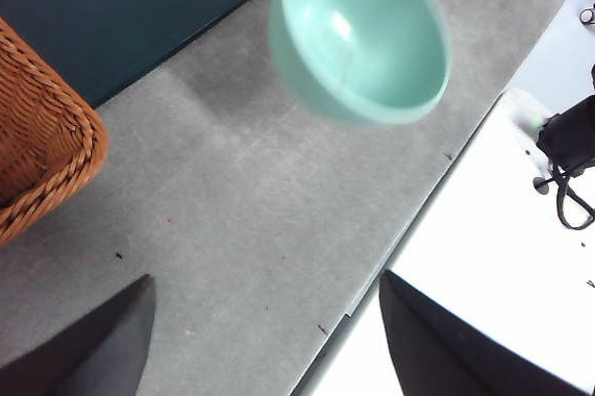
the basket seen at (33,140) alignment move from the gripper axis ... Left: 0.163 metres / down: 0.023 metres
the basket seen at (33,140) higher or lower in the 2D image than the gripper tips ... Higher
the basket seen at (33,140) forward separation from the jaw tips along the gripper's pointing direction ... 0.210 metres
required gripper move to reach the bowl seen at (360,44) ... Right: 0.067 metres / up: 0.037 metres / forward: 0.264 metres
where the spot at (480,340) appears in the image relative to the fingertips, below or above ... Below
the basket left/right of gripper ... Left
